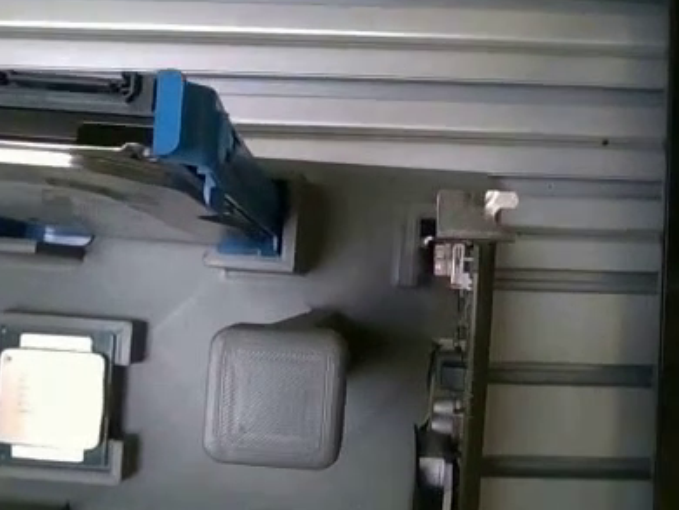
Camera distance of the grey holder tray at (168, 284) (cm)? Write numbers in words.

twenty-nine centimetres

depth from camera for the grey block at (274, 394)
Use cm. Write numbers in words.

fourteen centimetres

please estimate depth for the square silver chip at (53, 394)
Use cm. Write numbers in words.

twenty-seven centimetres

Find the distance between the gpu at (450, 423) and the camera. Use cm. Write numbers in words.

twenty-one centimetres

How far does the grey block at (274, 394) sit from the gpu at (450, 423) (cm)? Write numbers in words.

nine centimetres

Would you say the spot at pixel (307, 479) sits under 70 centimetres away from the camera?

yes

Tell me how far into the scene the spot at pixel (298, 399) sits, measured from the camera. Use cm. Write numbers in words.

fourteen centimetres

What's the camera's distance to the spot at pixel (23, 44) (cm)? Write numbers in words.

thirty centimetres

